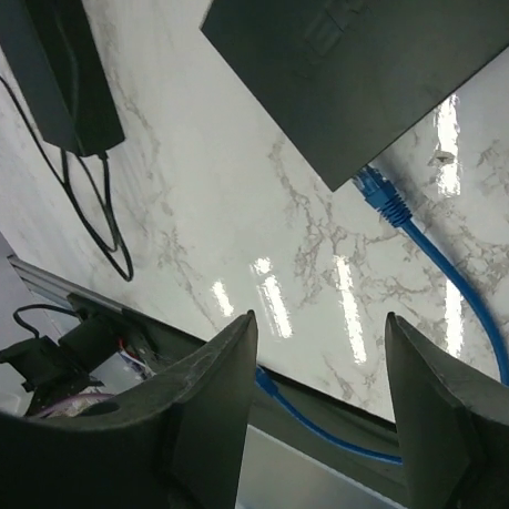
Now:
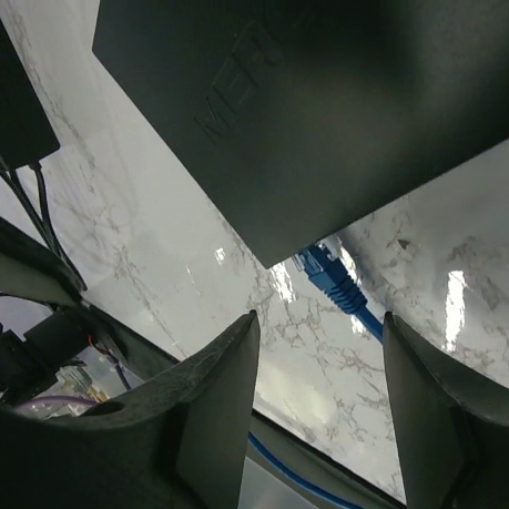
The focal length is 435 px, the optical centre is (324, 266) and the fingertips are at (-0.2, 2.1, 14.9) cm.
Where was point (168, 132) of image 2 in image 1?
[257, 86]
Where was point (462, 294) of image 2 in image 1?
[489, 194]
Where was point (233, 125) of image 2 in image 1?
[317, 67]
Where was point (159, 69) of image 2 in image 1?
[259, 33]
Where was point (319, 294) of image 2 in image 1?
[370, 218]
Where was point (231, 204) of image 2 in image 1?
[305, 137]
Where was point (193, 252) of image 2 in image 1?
[247, 217]
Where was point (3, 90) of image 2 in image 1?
[88, 89]
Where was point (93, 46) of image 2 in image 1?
[203, 24]
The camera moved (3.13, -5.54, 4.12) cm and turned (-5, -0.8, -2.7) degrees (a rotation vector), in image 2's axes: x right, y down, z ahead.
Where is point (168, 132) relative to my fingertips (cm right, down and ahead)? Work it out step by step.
In image 1: (257, 86)
Lens distortion: small
With the camera's turn undone = (257, 86) rotated by (5, 0.8, 2.7) degrees = (270, 37)
Shift in x = 270 − 168 = 102 px
Pixels from centre = 270 − 324 = -54 px
Depth = (focal length × move right − pixels from centre × move ahead) ÷ shift = (435 × 3.13 − (-54) × 4.12) ÷ 102 = (1361.55 − (-222.48)) ÷ 102 = 1584.03 ÷ 102 = 15.5 cm
Right of the camera = (x − centre x) × depth ÷ focal length = (168 − 324) × 15.5 ÷ 435 = -5.6 cm
Down from the camera = (y − centre y) × depth ÷ focal length = (132 − 266) × 15.5 ÷ 435 = -4.8 cm
From the fingertips = (right, down, depth) − fingertips = (-5.6, -4.8, 15.5) − (-0.2, 2.1, 14.9) = (-5.4, -6.9, 0.6) cm
Would closing now pinch that exact spot? no
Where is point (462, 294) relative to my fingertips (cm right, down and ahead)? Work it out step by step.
In image 1: (489, 194)
Lens distortion: small
With the camera's turn undone = (489, 194) rotated by (5, 0.8, 2.7) degrees = (503, 162)
Shift in y = 162 − 294 = -132 px
Pixels from centre = 162 − 266 = -104 px
Depth = (focal length × move down − pixels from centre × move ahead) ÷ shift = (435 × (-5.54) − (-104) × 4.12) ÷ (-132) = (-2409.9 − (-428.48)) ÷ (-132) = -1981.42 ÷ (-132) = 15.0 cm
Right of the camera = (x − centre x) × depth ÷ focal length = (462 − 324) × 15.0 ÷ 435 = 4.8 cm
Down from the camera = (y − centre y) × depth ÷ focal length = (294 − 266) × 15.0 ÷ 435 = 1.0 cm
From the fingertips = (right, down, depth) − fingertips = (4.8, 1.0, 15.0) − (-0.2, 2.1, 14.9) = (5.0, -1.1, 0.1) cm
Would closing now pinch that exact spot? maybe
